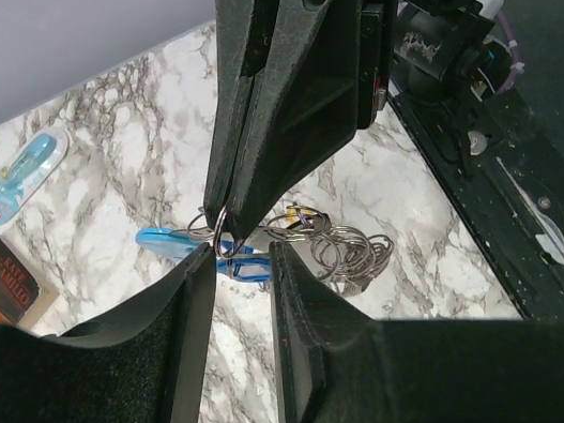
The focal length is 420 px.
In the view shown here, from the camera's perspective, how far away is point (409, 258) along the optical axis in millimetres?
466

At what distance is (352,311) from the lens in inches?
3.38

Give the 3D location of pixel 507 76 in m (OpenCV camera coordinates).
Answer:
(0.271, -0.162, 0.508)

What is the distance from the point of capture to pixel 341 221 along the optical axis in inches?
19.30

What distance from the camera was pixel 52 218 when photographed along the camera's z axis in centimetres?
55.4

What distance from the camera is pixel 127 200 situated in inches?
21.41

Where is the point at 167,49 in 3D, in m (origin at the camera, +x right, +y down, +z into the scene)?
(-0.172, -0.242, 0.613)

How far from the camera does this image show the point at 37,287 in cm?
50.2

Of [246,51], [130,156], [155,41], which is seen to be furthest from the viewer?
[155,41]

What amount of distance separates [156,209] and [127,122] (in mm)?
145

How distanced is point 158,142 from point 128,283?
0.19m

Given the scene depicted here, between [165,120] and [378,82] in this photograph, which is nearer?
[378,82]

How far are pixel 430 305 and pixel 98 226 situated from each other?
413 millimetres

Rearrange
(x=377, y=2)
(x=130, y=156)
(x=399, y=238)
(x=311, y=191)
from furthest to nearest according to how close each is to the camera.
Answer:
(x=130, y=156)
(x=311, y=191)
(x=399, y=238)
(x=377, y=2)

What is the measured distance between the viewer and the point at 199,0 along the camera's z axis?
622 millimetres

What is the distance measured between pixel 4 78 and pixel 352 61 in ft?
2.11

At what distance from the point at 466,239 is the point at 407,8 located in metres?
0.25

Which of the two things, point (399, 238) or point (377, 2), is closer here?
point (377, 2)

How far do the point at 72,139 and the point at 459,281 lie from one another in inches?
21.24

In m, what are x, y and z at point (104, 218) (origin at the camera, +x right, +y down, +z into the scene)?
(-0.234, 0.010, 0.541)

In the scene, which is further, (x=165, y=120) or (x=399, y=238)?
(x=165, y=120)

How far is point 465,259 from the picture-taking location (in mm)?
456

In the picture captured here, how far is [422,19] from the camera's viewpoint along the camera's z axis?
0.40 m
